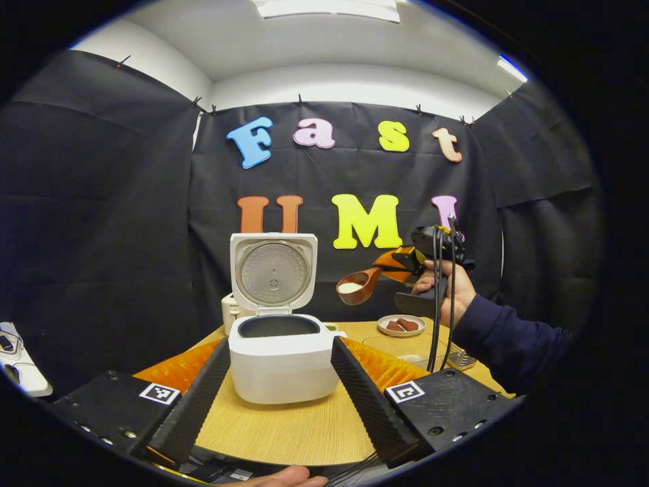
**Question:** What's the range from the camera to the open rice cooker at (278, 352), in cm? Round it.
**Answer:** 29 centimetres

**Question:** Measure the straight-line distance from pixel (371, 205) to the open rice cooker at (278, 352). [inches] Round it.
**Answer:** 34 inches

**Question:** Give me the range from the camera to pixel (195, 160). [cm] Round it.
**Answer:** 92 centimetres

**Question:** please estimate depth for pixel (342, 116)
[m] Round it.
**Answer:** 1.03 metres

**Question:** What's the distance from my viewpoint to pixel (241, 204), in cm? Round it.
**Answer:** 96 centimetres

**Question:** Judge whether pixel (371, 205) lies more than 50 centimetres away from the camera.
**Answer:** yes

